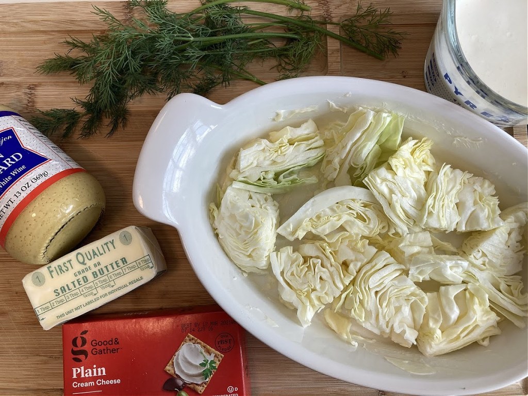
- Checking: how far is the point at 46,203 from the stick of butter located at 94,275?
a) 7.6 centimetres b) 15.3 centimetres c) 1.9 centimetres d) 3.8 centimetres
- a) 7.6 centimetres
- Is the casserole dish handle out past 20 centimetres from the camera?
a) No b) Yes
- b) Yes
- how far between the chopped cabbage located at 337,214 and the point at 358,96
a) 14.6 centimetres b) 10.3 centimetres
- b) 10.3 centimetres
